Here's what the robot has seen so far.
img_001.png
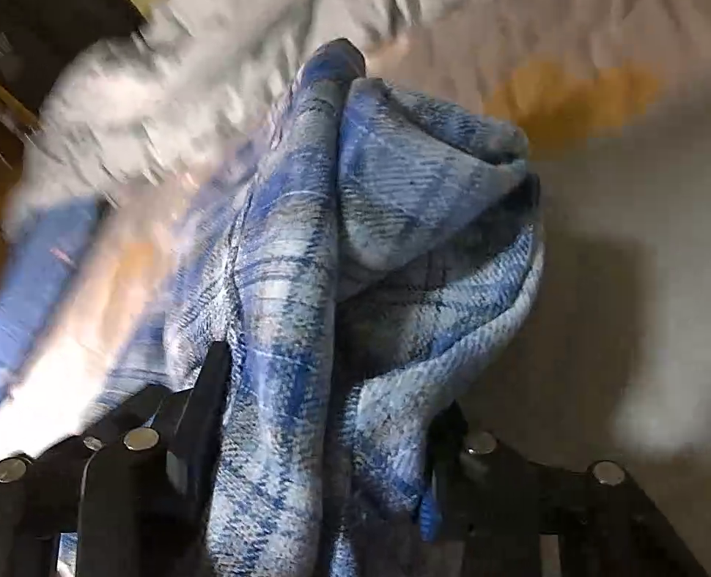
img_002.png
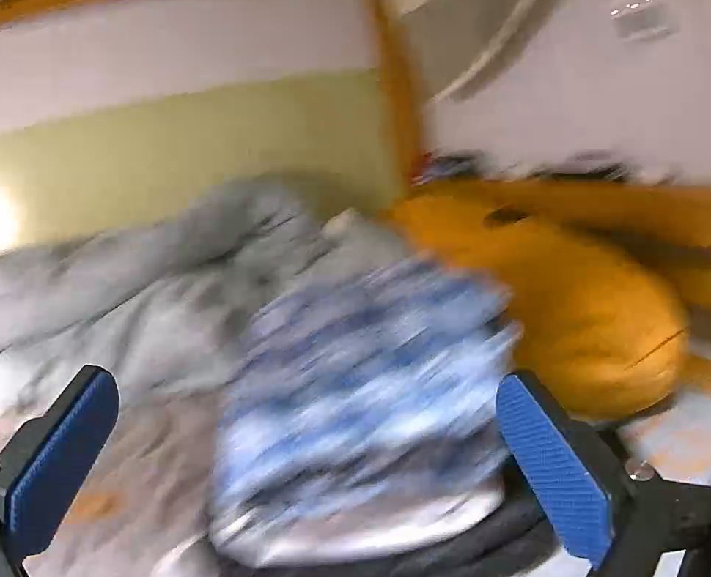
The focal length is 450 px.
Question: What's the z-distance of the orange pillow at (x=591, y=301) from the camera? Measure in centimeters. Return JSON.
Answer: {"result_cm": 44.7}

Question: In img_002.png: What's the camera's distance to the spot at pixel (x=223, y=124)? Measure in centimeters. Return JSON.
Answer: {"result_cm": 103.8}

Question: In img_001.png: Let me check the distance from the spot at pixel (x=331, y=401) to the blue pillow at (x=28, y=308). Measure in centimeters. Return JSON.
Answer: {"result_cm": 83.9}

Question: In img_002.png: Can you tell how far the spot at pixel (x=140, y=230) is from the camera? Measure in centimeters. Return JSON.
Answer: {"result_cm": 82.7}

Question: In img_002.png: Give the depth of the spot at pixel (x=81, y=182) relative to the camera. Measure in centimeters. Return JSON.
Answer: {"result_cm": 92.9}

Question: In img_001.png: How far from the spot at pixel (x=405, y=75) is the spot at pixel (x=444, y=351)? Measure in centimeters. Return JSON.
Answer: {"result_cm": 39.9}

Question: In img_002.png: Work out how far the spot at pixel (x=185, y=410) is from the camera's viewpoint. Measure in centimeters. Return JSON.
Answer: {"result_cm": 65.3}

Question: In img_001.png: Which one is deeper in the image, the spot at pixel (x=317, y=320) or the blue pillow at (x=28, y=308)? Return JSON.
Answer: {"result": "blue pillow at (x=28, y=308)"}

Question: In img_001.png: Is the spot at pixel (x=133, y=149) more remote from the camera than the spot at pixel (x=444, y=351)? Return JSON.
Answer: {"result": true}

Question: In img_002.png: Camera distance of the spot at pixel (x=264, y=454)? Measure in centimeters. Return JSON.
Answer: {"result_cm": 26.2}

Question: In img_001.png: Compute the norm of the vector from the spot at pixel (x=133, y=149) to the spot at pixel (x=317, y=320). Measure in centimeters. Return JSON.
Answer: {"result_cm": 79.4}

